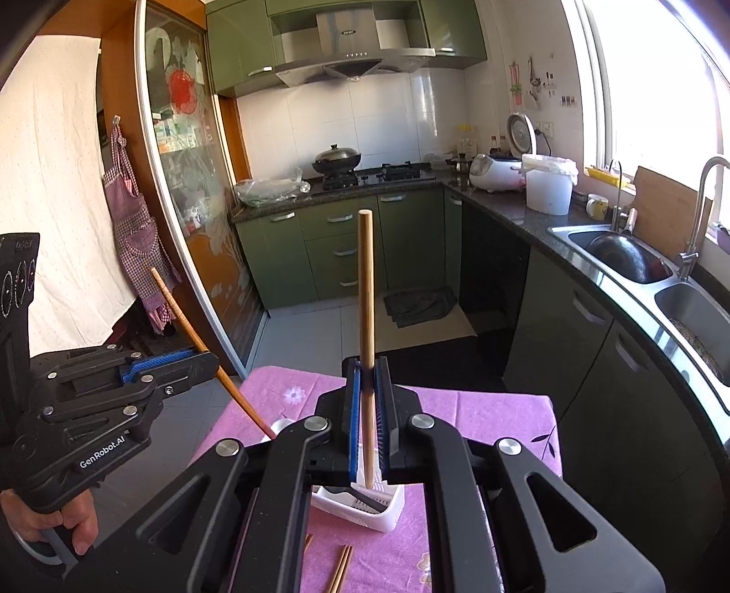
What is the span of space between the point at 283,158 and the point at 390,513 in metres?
2.134

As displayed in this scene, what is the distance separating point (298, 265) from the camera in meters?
1.743

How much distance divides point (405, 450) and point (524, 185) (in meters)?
1.409

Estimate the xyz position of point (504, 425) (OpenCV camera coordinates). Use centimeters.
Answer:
(22.3, 19.6, 37.2)

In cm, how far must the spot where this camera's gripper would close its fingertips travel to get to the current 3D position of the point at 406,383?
126.6

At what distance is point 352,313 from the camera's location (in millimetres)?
1884

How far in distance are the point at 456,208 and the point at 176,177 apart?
55.56 inches

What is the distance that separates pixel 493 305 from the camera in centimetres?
116.4

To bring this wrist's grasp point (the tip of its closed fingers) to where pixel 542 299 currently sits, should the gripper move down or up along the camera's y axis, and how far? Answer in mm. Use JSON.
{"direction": "up", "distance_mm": 40}

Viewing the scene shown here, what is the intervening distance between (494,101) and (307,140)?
4.371 feet

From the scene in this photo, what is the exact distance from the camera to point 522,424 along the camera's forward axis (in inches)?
14.28

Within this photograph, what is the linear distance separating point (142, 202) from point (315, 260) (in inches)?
42.96

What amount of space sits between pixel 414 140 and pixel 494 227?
1216mm

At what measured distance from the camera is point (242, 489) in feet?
0.205

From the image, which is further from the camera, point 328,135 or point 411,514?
point 328,135

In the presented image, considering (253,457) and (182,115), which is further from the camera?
(182,115)

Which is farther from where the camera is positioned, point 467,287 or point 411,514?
point 467,287

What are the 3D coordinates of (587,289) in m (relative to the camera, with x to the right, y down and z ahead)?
(0.555, -0.027, 0.531)

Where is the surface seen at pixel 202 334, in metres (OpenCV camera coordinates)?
(-0.838, 0.176, 1.295)

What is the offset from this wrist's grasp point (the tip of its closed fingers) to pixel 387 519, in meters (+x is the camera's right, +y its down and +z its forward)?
(0.022, 0.168, 0.075)

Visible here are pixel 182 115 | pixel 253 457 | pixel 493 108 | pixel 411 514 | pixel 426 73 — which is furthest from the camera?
pixel 426 73

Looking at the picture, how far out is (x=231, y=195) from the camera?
1585 millimetres

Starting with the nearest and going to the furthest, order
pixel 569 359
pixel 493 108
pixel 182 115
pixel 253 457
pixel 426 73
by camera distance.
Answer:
pixel 253 457 < pixel 569 359 < pixel 182 115 < pixel 493 108 < pixel 426 73

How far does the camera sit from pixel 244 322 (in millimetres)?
1610

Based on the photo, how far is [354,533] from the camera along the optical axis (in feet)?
0.899

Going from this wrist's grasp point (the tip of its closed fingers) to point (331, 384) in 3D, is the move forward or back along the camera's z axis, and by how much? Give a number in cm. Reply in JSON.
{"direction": "forward", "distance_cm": 37.5}

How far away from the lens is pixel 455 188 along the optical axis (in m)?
1.308
